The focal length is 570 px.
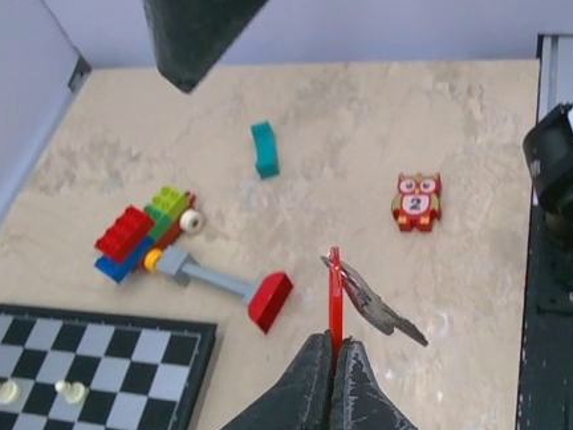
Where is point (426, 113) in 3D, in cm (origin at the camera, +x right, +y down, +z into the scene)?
(18.2, -13.1, 72.9)

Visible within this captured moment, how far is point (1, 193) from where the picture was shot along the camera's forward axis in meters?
0.886

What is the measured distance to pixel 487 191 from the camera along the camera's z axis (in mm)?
633

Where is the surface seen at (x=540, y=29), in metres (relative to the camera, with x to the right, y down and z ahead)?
(0.336, -0.245, 0.731)

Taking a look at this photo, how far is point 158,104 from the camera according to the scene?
90.2cm

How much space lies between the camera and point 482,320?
0.548 metres

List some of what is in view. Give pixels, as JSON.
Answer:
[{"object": "small silver-grey key", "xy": [380, 309]}, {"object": "keyring", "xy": [334, 295]}]

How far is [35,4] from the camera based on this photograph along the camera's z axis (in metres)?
0.952

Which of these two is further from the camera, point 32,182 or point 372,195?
point 32,182

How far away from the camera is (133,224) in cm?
67.7

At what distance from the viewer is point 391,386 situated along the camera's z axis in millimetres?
540

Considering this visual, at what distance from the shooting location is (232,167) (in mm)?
778

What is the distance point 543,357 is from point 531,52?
0.452 metres

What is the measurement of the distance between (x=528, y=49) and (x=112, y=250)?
596 mm

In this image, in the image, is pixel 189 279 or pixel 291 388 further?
pixel 189 279

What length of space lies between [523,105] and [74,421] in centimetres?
62.6

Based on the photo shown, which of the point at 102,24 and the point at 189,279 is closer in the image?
the point at 189,279

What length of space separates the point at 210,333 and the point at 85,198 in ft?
1.063
